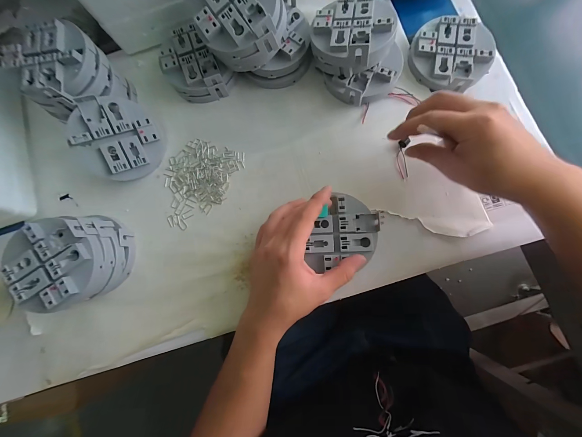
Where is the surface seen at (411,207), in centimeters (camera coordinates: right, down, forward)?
(15.5, -1.4, 32.8)

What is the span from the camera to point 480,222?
31.1 cm

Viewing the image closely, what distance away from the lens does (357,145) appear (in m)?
0.34

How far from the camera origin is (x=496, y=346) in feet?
2.71

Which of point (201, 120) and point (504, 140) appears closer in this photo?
point (504, 140)

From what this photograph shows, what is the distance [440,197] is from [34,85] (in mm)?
509

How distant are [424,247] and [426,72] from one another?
22.9 cm

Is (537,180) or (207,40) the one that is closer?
(537,180)

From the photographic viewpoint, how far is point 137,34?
0.37 m

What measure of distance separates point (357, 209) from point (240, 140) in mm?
189

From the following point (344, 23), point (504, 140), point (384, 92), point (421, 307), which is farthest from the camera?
point (421, 307)

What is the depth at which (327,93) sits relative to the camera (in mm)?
361

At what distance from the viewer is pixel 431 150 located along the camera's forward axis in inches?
10.98

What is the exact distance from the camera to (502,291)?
97.7 centimetres

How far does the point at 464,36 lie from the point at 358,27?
0.493 feet

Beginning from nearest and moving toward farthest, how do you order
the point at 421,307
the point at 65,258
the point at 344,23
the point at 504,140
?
the point at 504,140 < the point at 65,258 < the point at 344,23 < the point at 421,307

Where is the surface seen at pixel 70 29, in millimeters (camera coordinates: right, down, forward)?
(-273, -233, 316)

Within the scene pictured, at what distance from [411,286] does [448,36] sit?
0.37 m

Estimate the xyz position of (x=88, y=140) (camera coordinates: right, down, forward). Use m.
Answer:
(-0.248, -0.095, 0.312)

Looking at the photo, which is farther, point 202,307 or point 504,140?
point 202,307

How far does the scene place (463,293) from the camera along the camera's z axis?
3.354 ft

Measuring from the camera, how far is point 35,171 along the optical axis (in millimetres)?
374

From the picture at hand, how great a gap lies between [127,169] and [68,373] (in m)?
0.27
